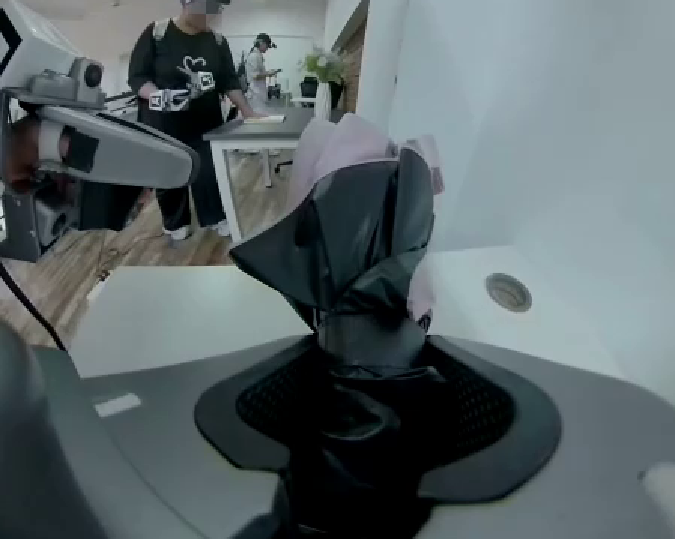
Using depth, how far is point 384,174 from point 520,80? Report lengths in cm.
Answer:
37.7 centimetres.
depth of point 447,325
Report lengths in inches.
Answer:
8.9 inches.
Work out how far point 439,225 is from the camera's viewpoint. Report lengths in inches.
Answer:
19.9 inches.
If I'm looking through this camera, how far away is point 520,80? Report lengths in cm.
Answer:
20.8 centimetres.
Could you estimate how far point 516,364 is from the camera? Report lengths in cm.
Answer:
6.7 centimetres.
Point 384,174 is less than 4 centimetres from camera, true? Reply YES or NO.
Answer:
NO.
